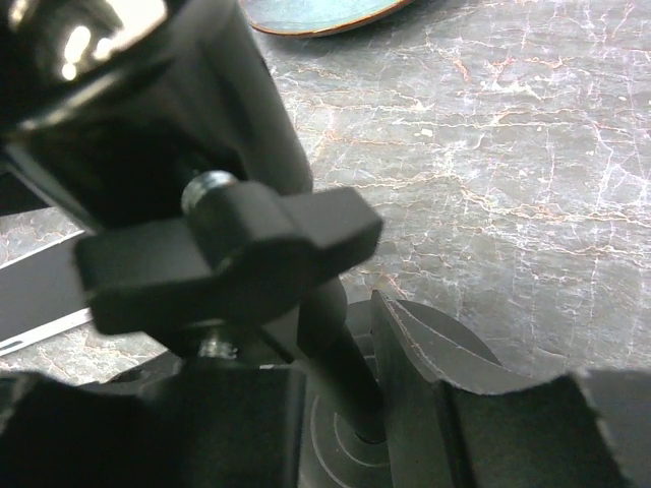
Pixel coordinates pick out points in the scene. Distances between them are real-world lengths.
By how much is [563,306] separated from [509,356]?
0.033 m

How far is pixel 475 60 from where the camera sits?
26.8cm

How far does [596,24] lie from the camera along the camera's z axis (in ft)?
0.818

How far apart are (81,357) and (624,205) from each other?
1.027 ft

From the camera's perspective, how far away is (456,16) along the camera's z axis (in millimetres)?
298

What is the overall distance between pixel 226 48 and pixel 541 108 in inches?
8.84

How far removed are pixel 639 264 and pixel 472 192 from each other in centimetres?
8.1

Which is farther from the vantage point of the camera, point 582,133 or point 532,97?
point 532,97

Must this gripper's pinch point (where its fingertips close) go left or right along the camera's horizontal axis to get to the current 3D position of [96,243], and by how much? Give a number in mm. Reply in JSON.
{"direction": "left", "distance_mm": 30}

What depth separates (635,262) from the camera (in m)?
0.173

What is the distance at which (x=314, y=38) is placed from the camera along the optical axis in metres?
0.344

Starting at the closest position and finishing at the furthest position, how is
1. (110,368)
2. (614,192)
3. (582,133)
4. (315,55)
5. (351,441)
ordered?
1. (351,441)
2. (614,192)
3. (582,133)
4. (110,368)
5. (315,55)

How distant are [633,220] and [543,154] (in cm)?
5.5

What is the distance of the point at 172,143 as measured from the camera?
0.204 feet

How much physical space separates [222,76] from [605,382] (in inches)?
2.51

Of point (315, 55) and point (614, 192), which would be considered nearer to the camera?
point (614, 192)

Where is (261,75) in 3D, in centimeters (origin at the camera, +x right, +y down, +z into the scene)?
(-1.2, -3.2, 7.4)

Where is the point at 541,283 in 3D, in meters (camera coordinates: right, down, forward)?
(0.100, 0.018, 0.181)

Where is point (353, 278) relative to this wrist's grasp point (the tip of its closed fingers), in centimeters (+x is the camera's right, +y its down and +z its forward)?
(1.8, -0.3, 6.5)

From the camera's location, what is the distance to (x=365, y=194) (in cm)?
24.0

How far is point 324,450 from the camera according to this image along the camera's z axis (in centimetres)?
16.7

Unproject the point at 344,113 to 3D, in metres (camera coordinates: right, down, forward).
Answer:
(0.015, -0.094, 0.282)

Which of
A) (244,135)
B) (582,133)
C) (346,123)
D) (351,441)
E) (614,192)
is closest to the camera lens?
(244,135)

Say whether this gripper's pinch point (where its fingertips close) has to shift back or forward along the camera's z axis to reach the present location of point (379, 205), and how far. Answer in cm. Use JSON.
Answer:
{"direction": "forward", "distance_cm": 8.3}

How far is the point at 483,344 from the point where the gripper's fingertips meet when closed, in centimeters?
7.9

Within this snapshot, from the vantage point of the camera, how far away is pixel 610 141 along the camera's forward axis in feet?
0.675

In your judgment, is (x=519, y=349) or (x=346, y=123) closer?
(x=519, y=349)
